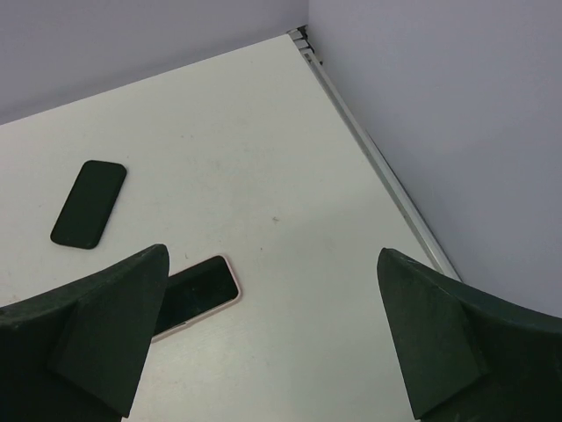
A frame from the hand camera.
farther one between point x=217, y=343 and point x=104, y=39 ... point x=104, y=39
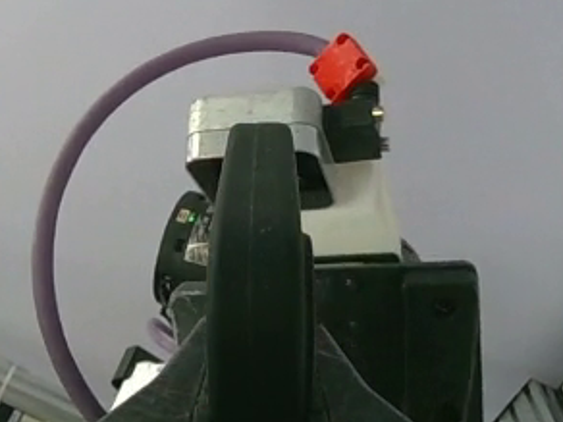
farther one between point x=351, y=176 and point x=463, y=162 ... point x=463, y=162
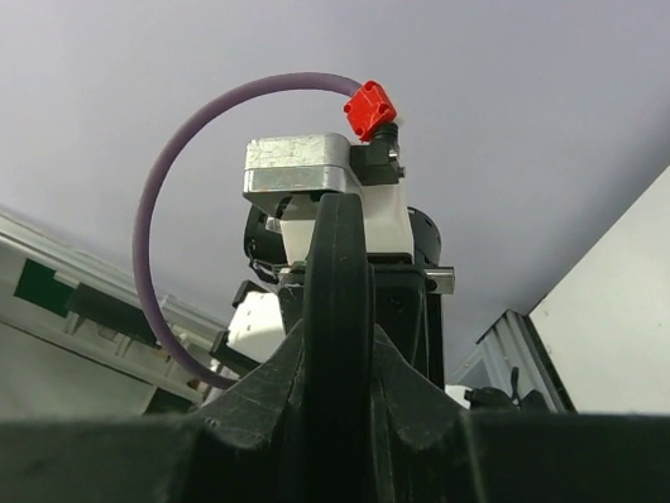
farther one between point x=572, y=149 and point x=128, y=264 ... point x=128, y=264
